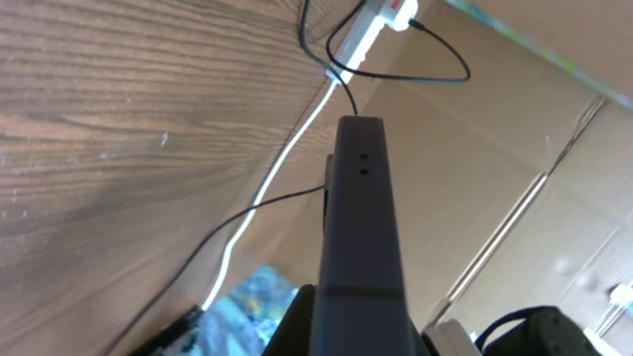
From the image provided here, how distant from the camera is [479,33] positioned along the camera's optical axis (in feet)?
3.089

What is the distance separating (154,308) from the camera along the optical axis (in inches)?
21.41

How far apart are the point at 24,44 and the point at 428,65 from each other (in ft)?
3.013

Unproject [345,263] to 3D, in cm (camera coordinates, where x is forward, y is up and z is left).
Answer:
(7.8, -1.6, -0.6)

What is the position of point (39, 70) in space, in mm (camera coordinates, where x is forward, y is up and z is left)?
(197, 51, 131)

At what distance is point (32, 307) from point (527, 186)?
0.951 metres

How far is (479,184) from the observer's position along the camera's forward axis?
0.973m

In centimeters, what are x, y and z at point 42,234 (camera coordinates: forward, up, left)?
(27.0, -3.6, 17.5)

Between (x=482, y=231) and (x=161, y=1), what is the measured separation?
0.923m

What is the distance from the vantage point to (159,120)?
30.5 centimetres

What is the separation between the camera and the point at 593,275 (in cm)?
92.5

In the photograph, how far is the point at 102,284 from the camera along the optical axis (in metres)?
0.382

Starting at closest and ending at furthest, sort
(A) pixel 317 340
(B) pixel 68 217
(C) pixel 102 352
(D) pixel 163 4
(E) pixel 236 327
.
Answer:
(A) pixel 317 340 → (D) pixel 163 4 → (B) pixel 68 217 → (C) pixel 102 352 → (E) pixel 236 327

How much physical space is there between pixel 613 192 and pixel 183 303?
0.922 meters

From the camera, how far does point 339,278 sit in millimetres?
75

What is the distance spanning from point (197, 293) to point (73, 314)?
316mm

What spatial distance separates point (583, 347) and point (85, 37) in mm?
370

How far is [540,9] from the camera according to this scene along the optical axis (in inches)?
27.62

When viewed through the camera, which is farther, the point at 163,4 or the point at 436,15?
the point at 436,15

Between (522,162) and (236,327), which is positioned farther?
(236,327)

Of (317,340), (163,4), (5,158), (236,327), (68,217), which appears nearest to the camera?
(317,340)

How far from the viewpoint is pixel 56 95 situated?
21.4 centimetres

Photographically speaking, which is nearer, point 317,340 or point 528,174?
point 317,340
